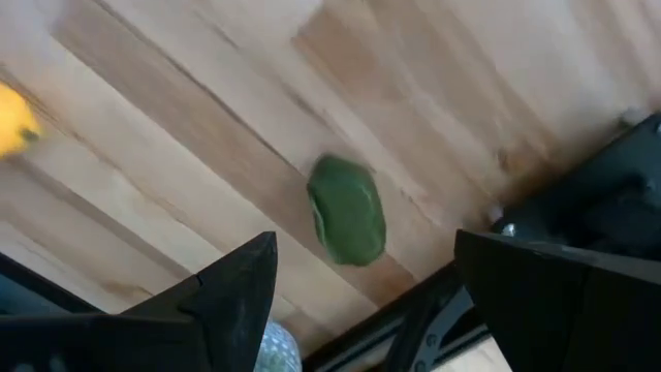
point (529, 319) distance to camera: 0.072m.
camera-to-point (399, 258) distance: 0.279m.
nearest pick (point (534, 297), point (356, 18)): Point (534, 297).
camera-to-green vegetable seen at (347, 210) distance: 0.205m.
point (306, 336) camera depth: 0.320m.
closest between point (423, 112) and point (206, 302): Point (206, 302).
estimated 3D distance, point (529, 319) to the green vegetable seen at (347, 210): 0.138m.
